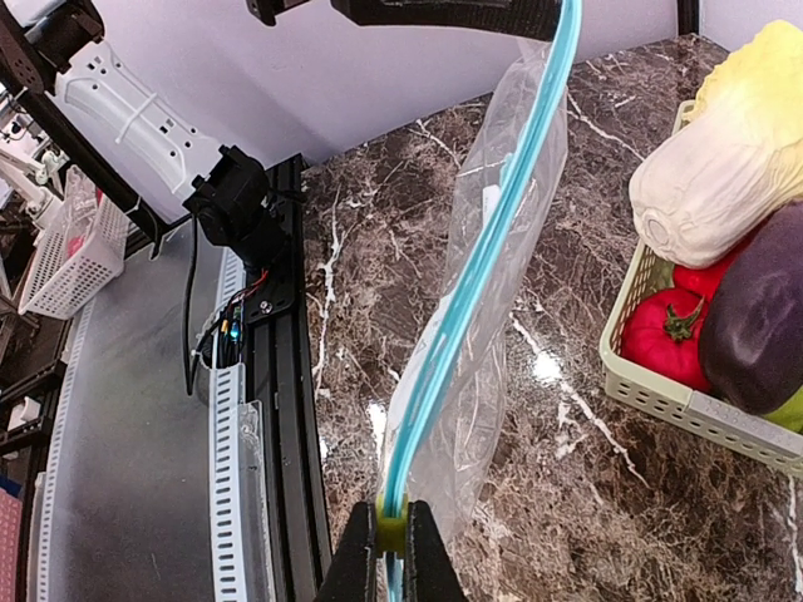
Still short of the eggplant near (750,335) after the jaws advance 50 millimeters straight ahead?
Options: Yes | No
Yes
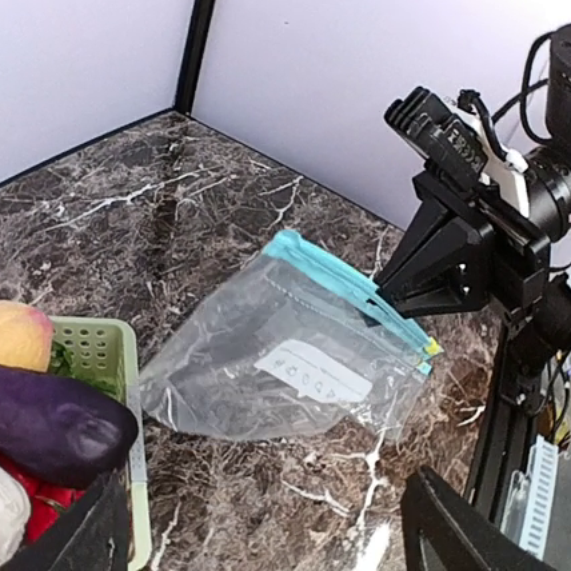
Still short of the tray near (100,343) after the jaws advance 600 millimeters straight ahead?
Options: No | Yes
No
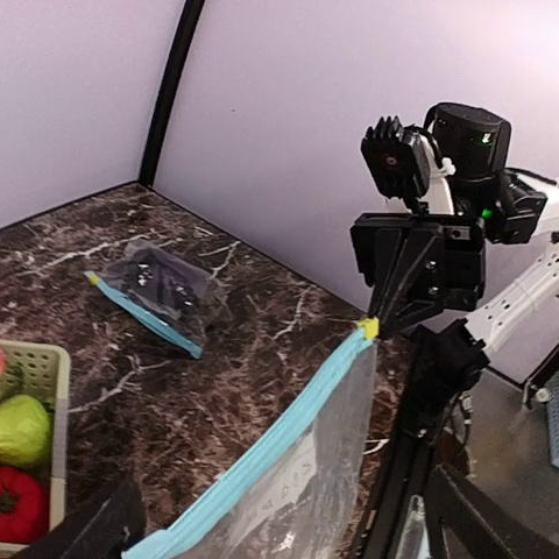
Still short of the basket near (44,363) after the jaws advance 500 millimeters straight ahead?
Options: Yes | No
No
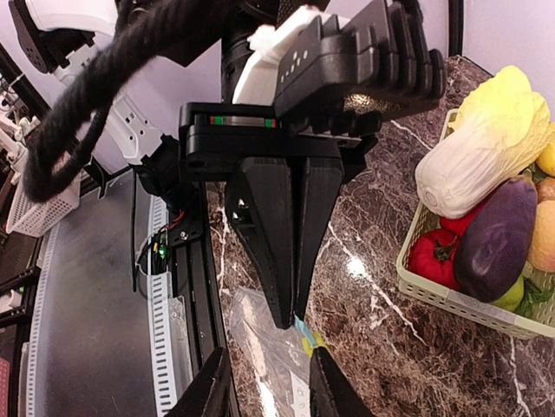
Still short of the pale green basket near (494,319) after the jaws advance 40 millimeters straight ahead?
Options: Yes | No
Yes
